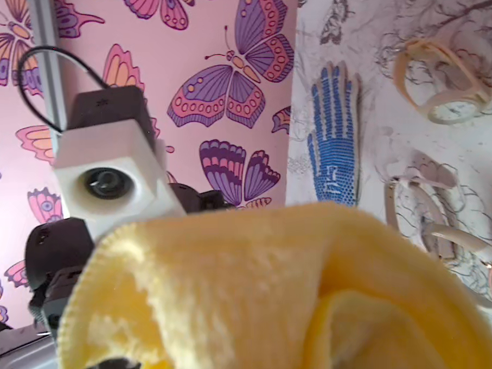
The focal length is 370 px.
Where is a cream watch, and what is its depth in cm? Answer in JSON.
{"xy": [456, 105], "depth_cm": 23.4}
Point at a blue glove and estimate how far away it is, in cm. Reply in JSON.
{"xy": [337, 89], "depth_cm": 42.9}
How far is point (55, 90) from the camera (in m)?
0.590
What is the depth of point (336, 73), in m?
0.428
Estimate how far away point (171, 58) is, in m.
0.631
